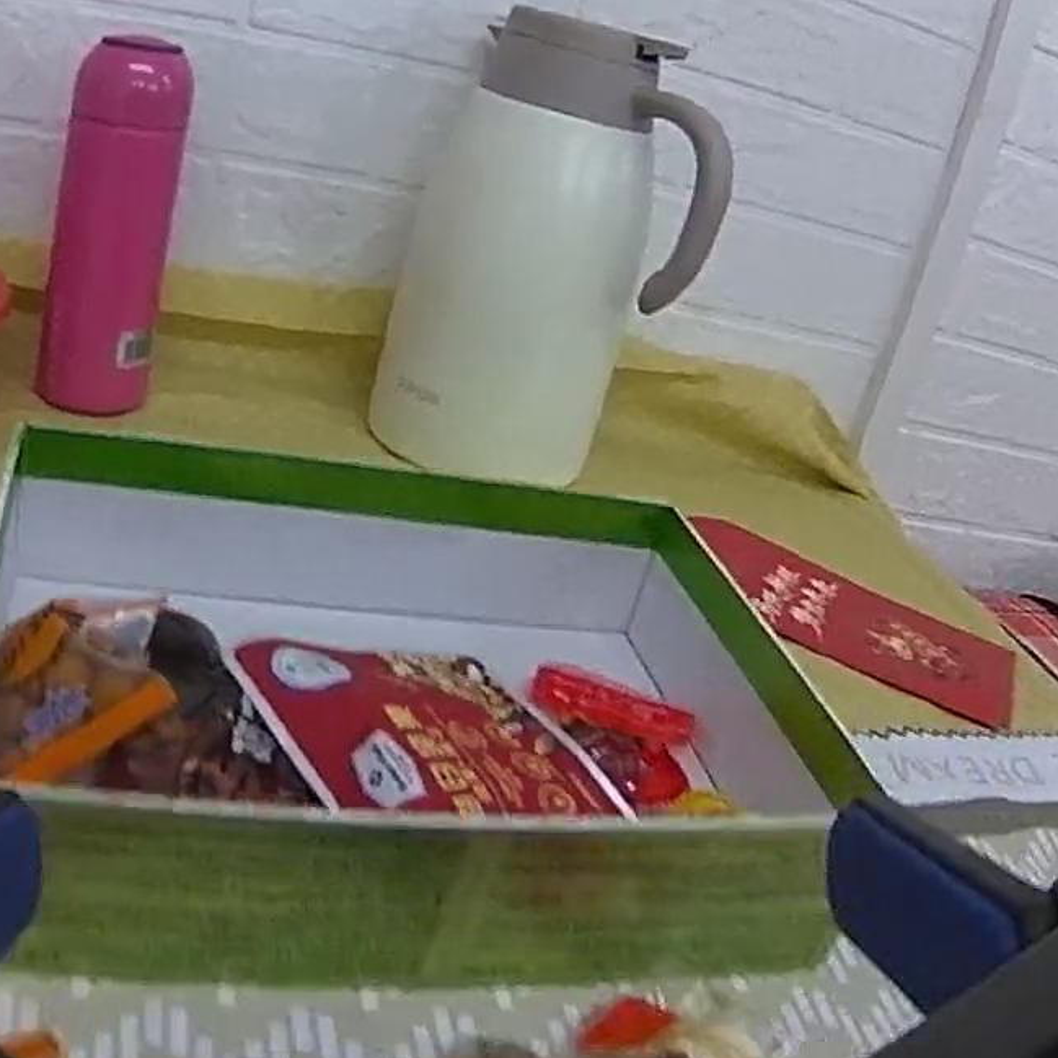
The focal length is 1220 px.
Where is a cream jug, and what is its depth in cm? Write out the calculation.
Location: (538, 255)
Edges: (417, 203), (669, 304)
Size in pixels = sqrt((669 - 417)^2 + (304 - 203)^2) = 271 px
Real size ≈ 14.8 cm
Distance = focal length * real size / size in pixels = 1220 * 14.8 / 271 = 66.6 cm
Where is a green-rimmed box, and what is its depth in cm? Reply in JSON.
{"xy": [343, 483], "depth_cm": 48.8}
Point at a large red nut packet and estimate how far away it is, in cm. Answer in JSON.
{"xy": [424, 736], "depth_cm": 39.3}
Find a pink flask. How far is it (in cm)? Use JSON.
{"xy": [116, 222], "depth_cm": 59.7}
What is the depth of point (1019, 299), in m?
0.850
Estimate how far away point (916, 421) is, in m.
0.881
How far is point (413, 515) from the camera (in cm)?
50.2
